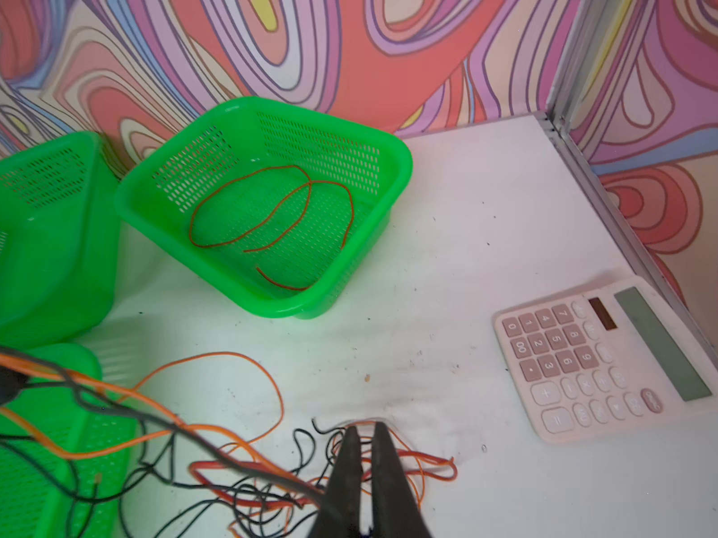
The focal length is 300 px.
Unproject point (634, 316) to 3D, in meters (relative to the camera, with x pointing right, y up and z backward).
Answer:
(0.264, -0.042, -0.286)

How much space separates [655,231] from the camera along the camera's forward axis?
382 millimetres

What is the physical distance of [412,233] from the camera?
0.421m

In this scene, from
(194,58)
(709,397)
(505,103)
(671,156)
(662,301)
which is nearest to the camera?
(709,397)

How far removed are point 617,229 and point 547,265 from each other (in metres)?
0.131

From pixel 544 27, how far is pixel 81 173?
82.3cm

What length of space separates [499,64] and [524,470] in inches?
20.78

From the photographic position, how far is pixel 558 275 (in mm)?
354

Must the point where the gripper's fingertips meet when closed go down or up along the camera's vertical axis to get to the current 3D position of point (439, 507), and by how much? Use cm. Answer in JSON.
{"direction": "down", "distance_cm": 14.6}

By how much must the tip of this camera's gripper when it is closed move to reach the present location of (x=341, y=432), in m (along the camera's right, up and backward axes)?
(-0.018, -0.106, -0.213)

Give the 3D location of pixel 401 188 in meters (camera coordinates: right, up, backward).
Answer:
(0.047, 0.084, -0.336)

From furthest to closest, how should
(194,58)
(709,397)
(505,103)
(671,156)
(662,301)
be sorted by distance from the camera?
1. (505,103)
2. (194,58)
3. (671,156)
4. (662,301)
5. (709,397)

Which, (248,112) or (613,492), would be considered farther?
(248,112)

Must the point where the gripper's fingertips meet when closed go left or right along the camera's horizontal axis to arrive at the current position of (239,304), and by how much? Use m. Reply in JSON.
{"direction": "left", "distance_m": 0.116}

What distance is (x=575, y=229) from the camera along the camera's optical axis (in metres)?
0.382

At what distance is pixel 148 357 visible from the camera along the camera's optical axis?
0.389 meters

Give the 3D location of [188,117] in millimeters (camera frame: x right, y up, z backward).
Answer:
(-299, 250, -532)

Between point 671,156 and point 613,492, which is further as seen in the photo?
point 671,156

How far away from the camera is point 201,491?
0.301 meters

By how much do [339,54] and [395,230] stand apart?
274 mm

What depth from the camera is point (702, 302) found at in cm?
33.4

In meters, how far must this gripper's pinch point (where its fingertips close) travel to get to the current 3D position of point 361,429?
0.236

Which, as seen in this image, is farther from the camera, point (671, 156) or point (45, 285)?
point (45, 285)

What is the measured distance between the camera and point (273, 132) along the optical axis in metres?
0.507

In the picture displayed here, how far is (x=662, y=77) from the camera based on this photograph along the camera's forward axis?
1.147ft

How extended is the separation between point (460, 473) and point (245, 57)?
58.1cm

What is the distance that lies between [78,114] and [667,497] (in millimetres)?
888
